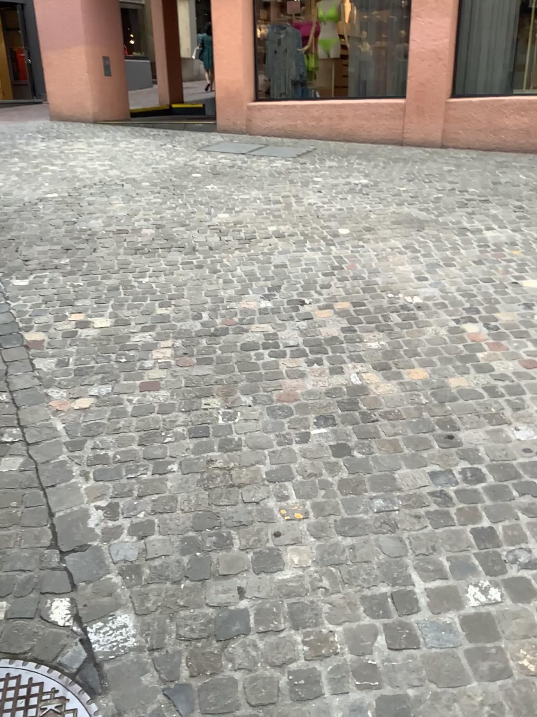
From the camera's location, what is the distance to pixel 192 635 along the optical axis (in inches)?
67.8

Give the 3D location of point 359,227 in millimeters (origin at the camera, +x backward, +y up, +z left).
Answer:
(-4975, 1050, -727)

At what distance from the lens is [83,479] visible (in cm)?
232

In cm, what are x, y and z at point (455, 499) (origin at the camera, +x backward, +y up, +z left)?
(-215, -49, -65)

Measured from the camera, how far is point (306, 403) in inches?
107

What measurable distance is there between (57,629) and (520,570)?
1.35 m

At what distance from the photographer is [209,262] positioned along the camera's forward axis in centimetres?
438

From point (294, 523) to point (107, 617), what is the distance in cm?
65

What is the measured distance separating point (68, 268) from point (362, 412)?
2616 mm

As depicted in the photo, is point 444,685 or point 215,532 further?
point 215,532

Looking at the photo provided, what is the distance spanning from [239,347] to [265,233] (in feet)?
6.35

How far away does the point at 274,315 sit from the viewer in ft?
11.7

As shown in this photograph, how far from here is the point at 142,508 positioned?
217cm

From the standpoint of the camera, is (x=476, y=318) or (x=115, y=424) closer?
(x=115, y=424)

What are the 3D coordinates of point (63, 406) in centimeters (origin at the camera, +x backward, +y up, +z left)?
(-277, -21, 91)

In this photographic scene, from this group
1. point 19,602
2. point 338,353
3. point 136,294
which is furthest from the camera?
point 136,294

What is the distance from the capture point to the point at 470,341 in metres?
3.19

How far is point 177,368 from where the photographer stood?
10.0 feet

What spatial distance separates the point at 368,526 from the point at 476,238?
10.4 ft

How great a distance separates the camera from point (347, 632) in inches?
67.1

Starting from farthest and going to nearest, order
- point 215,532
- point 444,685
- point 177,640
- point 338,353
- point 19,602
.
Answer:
point 338,353 > point 215,532 > point 19,602 > point 177,640 > point 444,685

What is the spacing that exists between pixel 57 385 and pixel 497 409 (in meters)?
1.99

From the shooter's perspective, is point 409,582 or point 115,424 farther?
point 115,424
